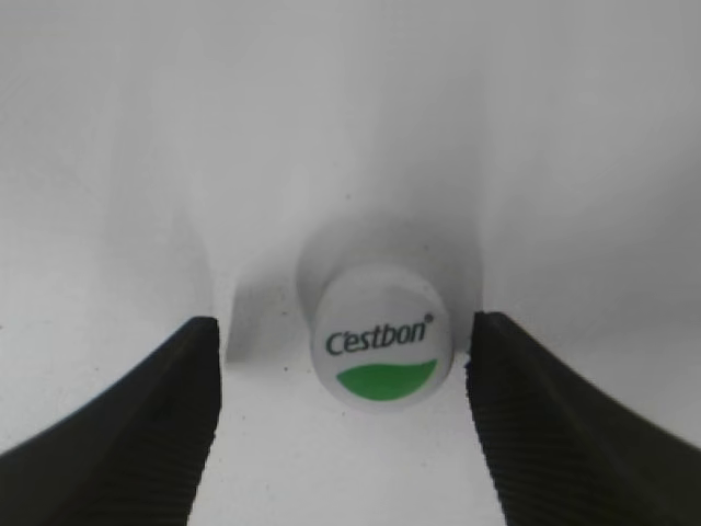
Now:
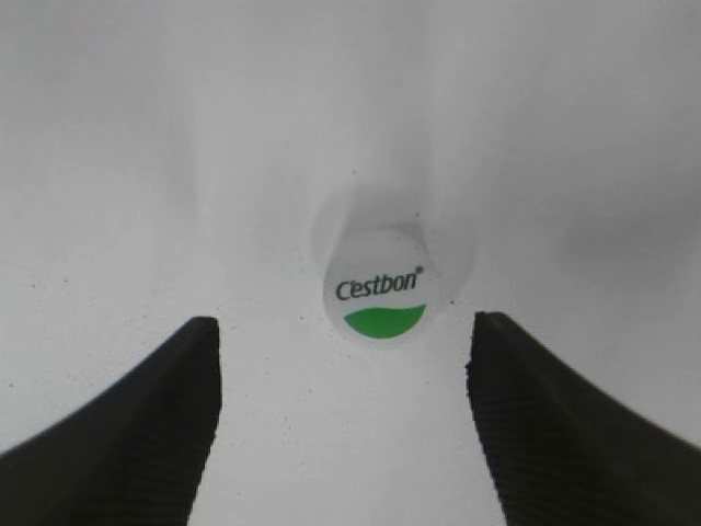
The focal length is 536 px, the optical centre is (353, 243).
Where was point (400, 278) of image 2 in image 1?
[405, 329]
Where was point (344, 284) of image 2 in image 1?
[336, 336]
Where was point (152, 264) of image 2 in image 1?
[105, 307]
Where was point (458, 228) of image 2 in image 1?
[474, 264]
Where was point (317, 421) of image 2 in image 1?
[305, 489]
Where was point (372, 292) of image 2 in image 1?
[371, 345]
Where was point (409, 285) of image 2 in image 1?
[416, 337]
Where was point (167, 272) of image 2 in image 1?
[122, 316]
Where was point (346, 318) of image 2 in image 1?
[339, 376]
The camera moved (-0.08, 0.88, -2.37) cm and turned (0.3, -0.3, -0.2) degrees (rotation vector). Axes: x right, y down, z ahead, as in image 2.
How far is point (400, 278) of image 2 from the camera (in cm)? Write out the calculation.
Same point in image 1: (405, 329)
Lens distortion: small
Without the rotation = (405, 329) rotated by (-0.3, 0.3, 0.2) degrees = (408, 332)
Parallax in y = 332 - 278 = 54 px
Pixels from centre = 332 - 243 = 89 px
Depth = (focal length * move down - pixels from centre * move ahead) / parallax = (536 * 0.88 - 89 * (-2.37)) / 54 = (471.68 - (-210.93)) / 54 = 682.61 / 54 = 12.6 cm
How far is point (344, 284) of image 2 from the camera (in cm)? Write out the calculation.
Same point in image 1: (336, 336)
Lens distortion: small
Without the rotation = (336, 336) rotated by (-0.3, 0.3, 0.2) degrees = (338, 339)
Parallax in y = 339 - 284 = 55 px
Pixels from centre = 339 - 243 = 96 px
Depth = (focal length * move down - pixels from centre * move ahead) / parallax = (536 * 0.88 - 96 * (-2.37)) / 55 = (471.68 - (-227.52)) / 55 = 699.2 / 55 = 12.7 cm
